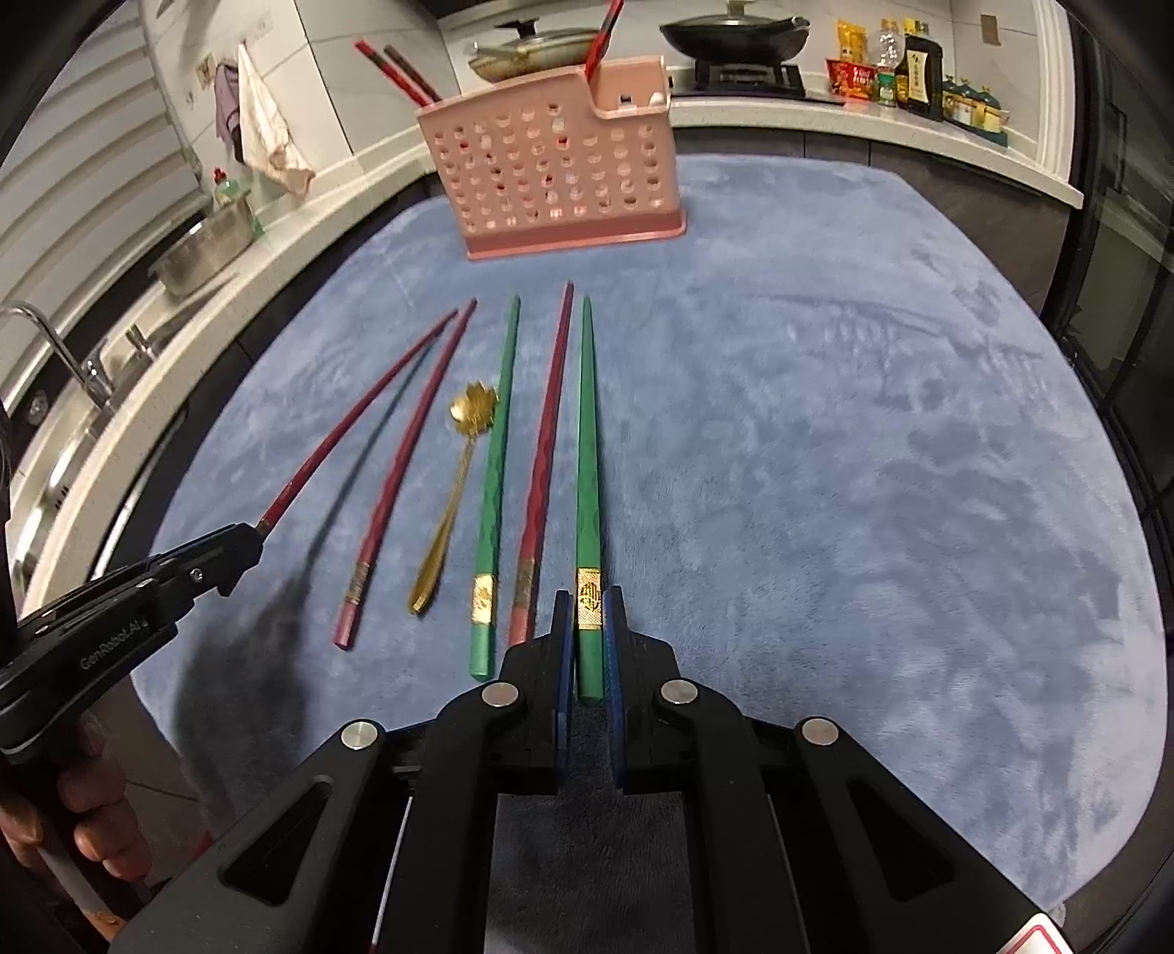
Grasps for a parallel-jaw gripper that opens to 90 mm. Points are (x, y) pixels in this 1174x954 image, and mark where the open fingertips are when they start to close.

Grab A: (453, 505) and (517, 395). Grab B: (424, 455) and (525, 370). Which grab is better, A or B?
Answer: B

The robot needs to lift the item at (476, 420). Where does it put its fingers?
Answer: [[438, 434], [519, 389]]

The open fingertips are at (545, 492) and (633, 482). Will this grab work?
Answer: Yes

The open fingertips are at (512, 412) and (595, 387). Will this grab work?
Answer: No

